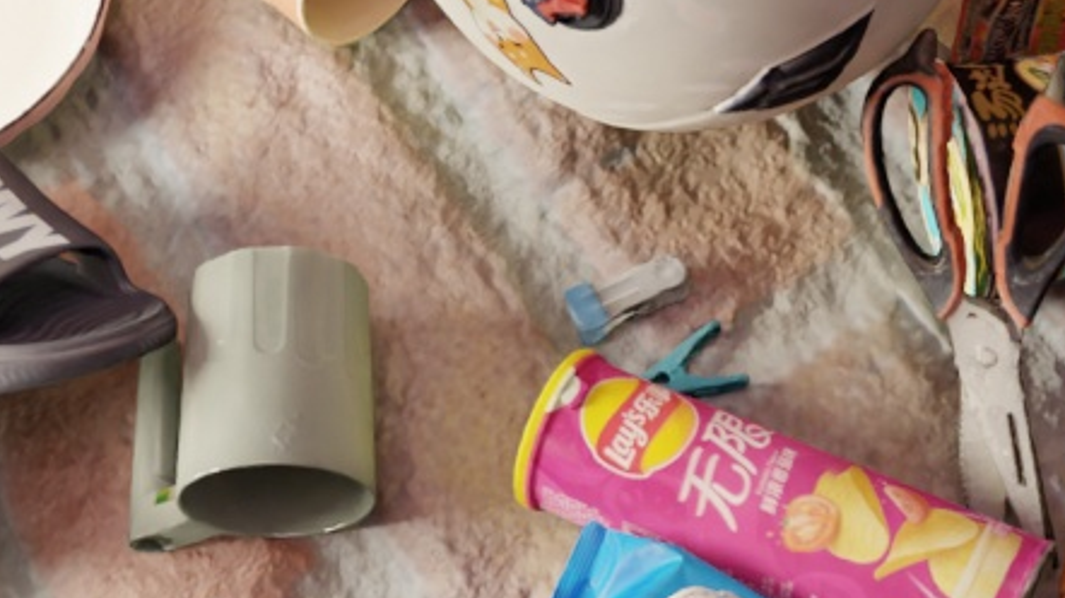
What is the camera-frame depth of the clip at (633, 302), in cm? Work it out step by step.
Opposite edges: (568, 314), (688, 271)
Physical size parallel to the image plane ≈ 5.6 cm
Apparent size = √((688 − 568)² + (314 − 271)²) = 127 px
Focal length ≈ 2210 px
Distance from the camera = focal length × physical size / apparent size = 2210 × 5.6 / 127 = 97.4 cm
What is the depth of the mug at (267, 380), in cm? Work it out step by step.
Opposite edges: (252, 247), (252, 538)
Physical size parallel to the image plane ≈ 12.6 cm
Apparent size = 538 − 247 = 291 px
Distance from the camera = focal length × physical size / apparent size = 2210 × 12.6 / 291 = 95.7 cm
